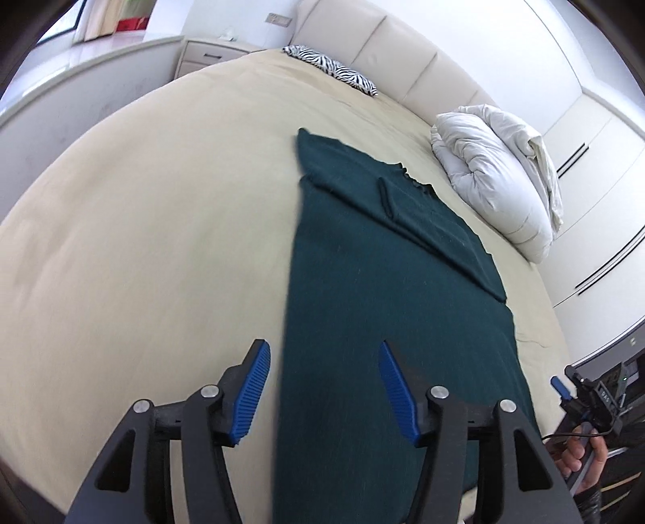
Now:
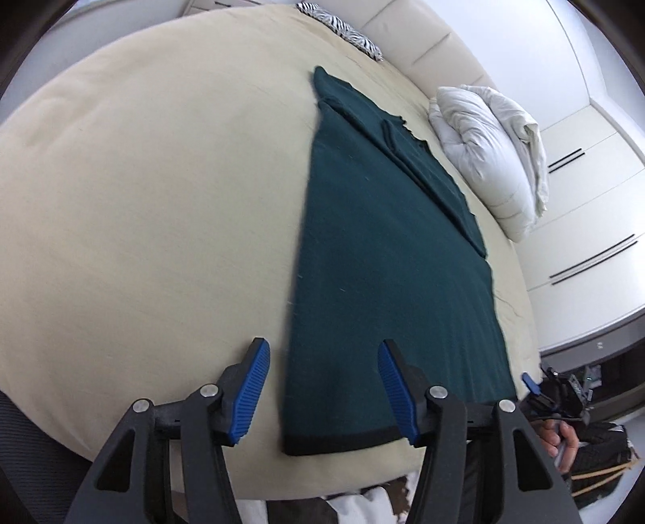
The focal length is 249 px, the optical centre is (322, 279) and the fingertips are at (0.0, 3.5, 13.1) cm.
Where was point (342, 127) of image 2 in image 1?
[328, 209]
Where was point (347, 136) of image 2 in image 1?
[334, 219]
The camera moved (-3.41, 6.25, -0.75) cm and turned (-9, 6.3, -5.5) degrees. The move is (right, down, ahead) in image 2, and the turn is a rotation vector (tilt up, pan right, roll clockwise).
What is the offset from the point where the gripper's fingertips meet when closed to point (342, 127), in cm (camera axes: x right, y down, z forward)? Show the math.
Match in image 1: (328, 209)
Lens distortion: too large to triangulate
Depth by eye ≈ 24.7 cm
Right of the camera ≈ 2.3 cm
Down from the camera ≈ -17.5 cm
Offset = (right, down, depth) - fingertips = (2.3, -17.5, 24.7) - (0.0, 3.5, 13.1) = (2.3, -21.0, 11.6) cm
Between the fingers? no
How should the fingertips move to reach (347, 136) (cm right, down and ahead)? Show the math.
Match in image 1: (334, 219)
Lens distortion: too large to triangulate
Depth by eye ≈ 24.7 cm
Right of the camera ≈ 2.8 cm
Down from the camera ≈ -16.2 cm
Offset = (right, down, depth) - fingertips = (2.8, -16.2, 24.7) - (0.0, 3.5, 13.1) = (2.8, -19.7, 11.6) cm
Between the fingers? no
